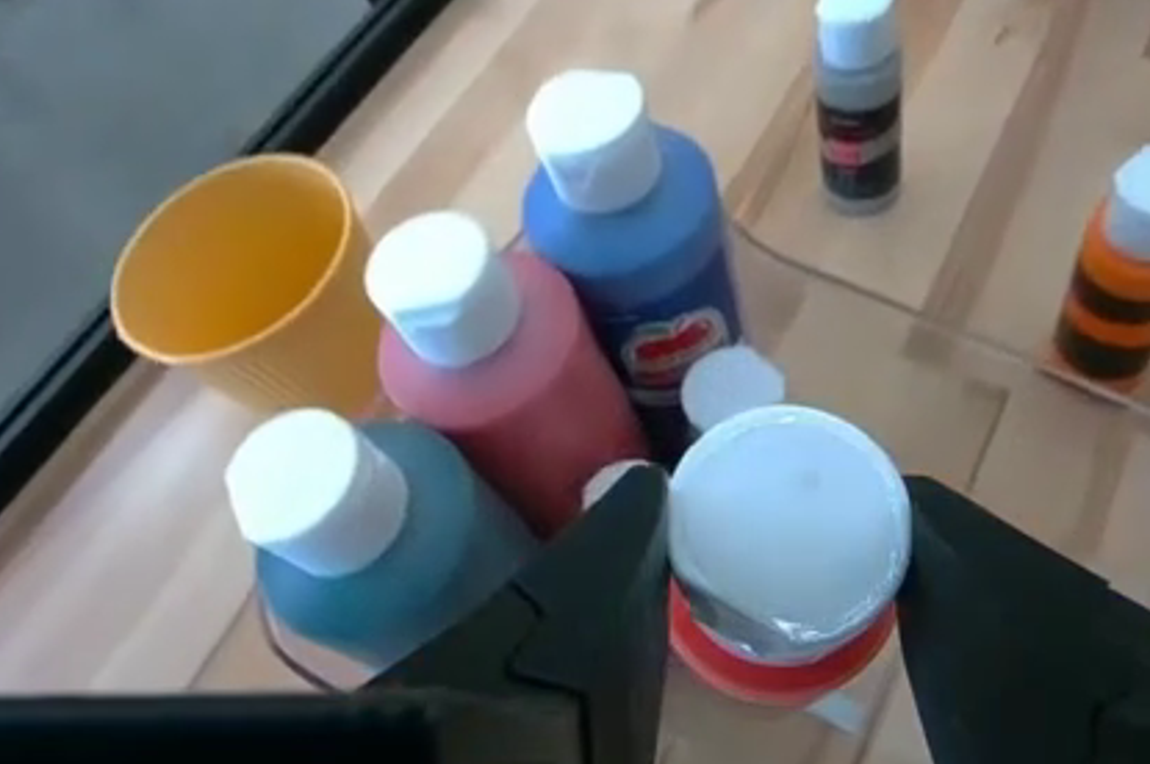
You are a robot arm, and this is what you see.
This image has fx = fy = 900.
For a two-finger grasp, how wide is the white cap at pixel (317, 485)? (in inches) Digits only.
1.3
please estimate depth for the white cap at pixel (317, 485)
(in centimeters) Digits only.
16.3
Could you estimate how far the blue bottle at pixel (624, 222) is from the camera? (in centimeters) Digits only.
21.3
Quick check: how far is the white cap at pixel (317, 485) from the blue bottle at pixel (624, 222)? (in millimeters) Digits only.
91
